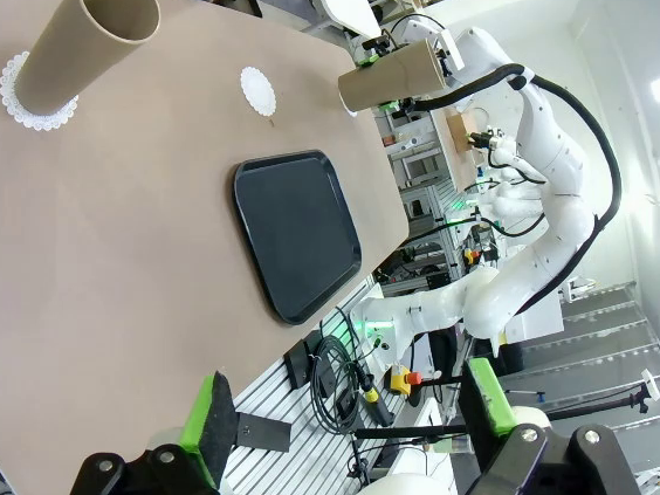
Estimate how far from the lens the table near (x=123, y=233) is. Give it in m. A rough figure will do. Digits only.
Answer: 0.42
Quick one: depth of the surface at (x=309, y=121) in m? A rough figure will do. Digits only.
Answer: 0.86
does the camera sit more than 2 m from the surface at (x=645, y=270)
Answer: yes
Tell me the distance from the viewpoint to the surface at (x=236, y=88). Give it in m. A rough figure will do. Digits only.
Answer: 0.66
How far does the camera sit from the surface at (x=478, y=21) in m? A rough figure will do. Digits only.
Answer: 3.63
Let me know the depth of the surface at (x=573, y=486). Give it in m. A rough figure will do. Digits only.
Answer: 0.08
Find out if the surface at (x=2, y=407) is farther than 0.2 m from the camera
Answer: yes
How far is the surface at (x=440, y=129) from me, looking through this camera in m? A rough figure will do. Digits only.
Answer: 2.34
